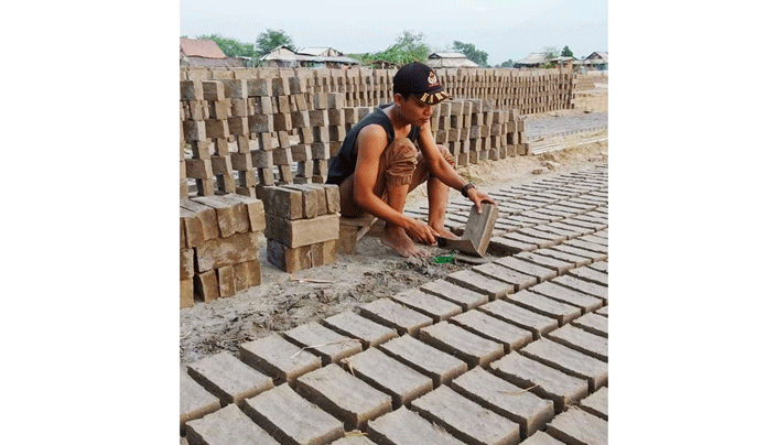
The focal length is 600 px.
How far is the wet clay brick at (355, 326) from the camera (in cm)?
257.2
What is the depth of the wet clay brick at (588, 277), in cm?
325.8
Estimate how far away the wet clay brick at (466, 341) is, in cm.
244.1
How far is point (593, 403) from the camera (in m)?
2.014
